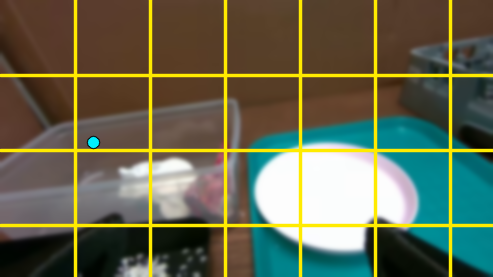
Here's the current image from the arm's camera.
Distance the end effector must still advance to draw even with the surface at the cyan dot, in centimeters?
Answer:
approx. 31 centimeters
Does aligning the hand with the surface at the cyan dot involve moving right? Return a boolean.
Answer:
false
